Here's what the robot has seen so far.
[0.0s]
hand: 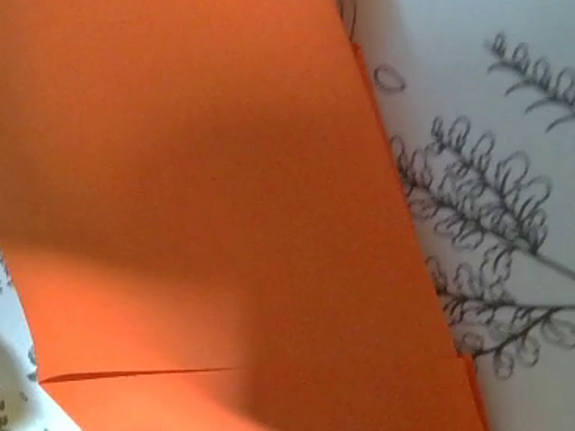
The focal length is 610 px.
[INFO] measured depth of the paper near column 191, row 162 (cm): 10
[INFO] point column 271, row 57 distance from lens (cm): 9
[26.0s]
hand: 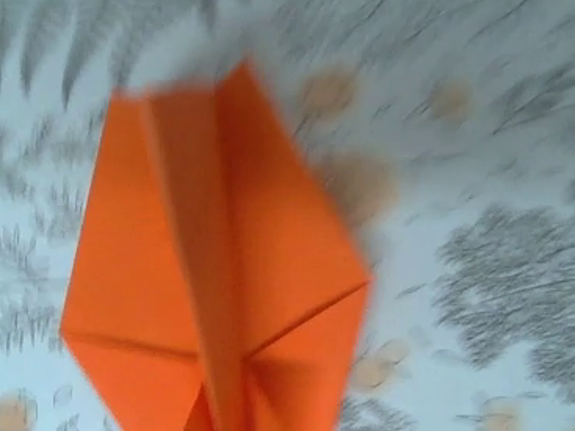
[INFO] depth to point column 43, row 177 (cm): 24
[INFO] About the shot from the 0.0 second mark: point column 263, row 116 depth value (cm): 9
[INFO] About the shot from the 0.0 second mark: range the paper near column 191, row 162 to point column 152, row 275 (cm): 2
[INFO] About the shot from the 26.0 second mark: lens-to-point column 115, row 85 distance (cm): 25
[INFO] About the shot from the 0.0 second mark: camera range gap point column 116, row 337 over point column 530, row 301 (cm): 4
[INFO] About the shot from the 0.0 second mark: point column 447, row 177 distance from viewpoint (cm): 8
